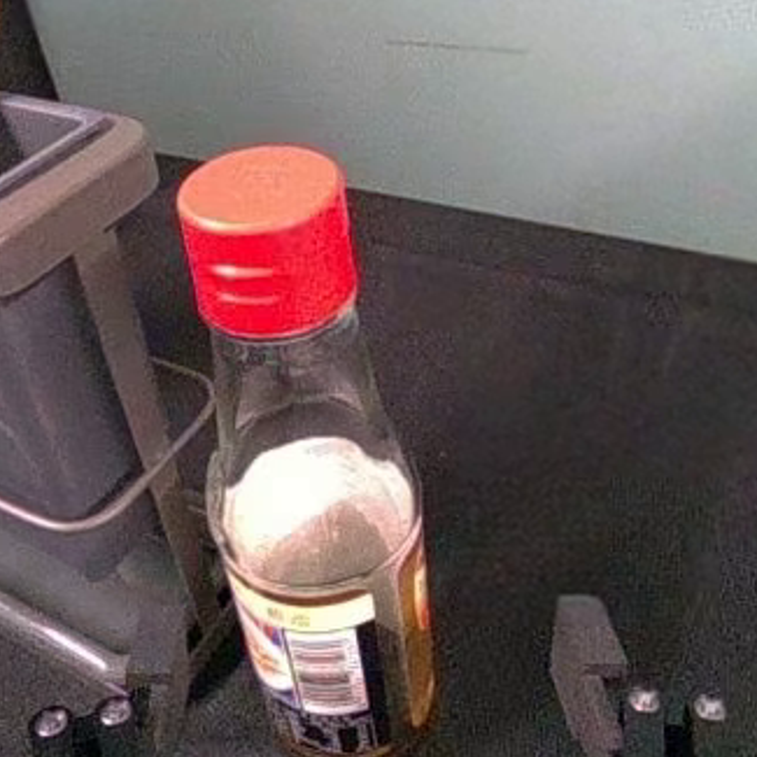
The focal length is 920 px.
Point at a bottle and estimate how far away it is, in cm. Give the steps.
Pixel: (322, 571)
Edge pixels: (209, 470), (403, 448)
Size in the image = sqrt((403 - 209)**2 + (470 - 448)**2) = 195 px
Physical size ~ 4.1 cm
Distance from the camera = focal length * physical size / size in the image = 920 * 4.1 / 195 = 19.3 cm
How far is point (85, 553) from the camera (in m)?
0.253
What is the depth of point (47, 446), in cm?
22.9
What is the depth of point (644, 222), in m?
0.790
